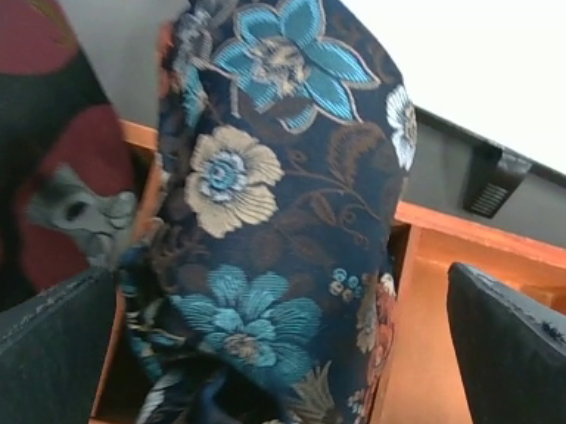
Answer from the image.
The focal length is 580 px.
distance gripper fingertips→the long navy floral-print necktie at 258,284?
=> I estimate 2.5 cm.
